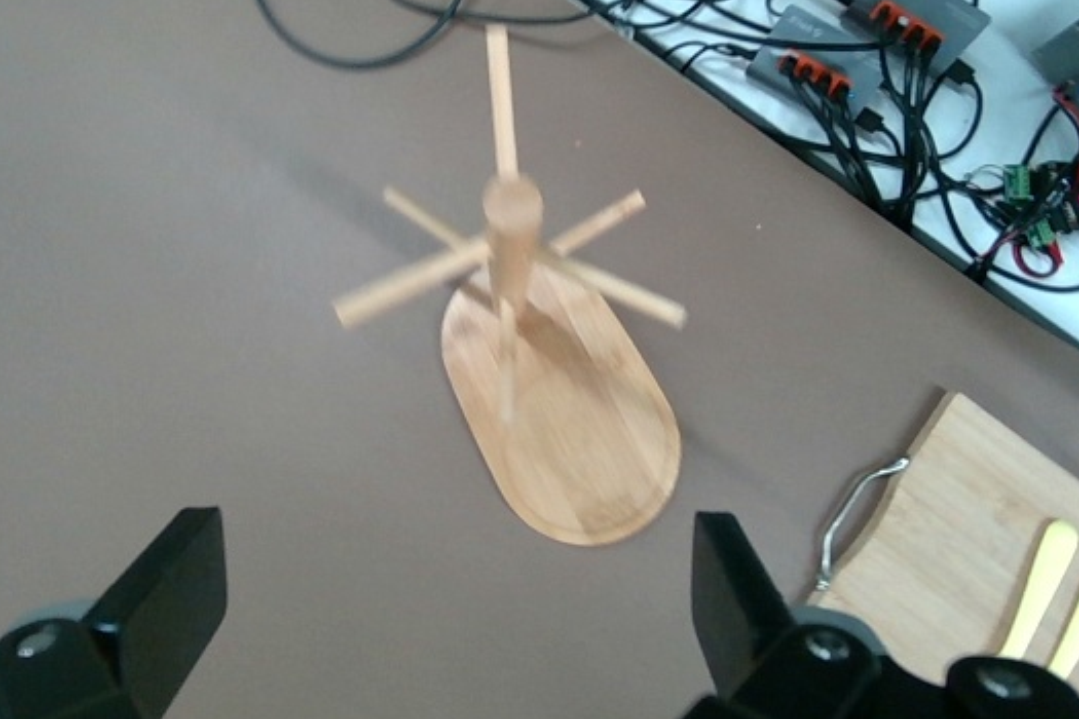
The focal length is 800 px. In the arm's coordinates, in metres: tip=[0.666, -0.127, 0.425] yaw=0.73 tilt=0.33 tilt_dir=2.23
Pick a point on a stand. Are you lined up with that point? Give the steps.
Stand: pixel (553, 399)
Spot straight below the gripper: (483, 478)
Error right in the picture: about 0.051 m
Error up in the picture: about 0.056 m
Picture right, in the arm's axes = (cos(yaw), sin(yaw)) = (cos(0.73), sin(0.73)) = (0.745, 0.667)
Picture up, in the arm's axes = (-sin(yaw), cos(yaw)) = (-0.667, 0.745)
Move = error right * picture right + error up * picture up = 0.051 * (0.745, 0.667) + 0.056 * (-0.667, 0.745) = (0.001, 0.076) m
Goal = tip + move = (0.666, -0.127) + (0.001, 0.076) = (0.667, -0.051) m
Length of the move = sqrt(0.001^2 + 0.076^2) = 0.076 m
Lined up (within 0.02 m)? 0.076 >= 0.02, so no
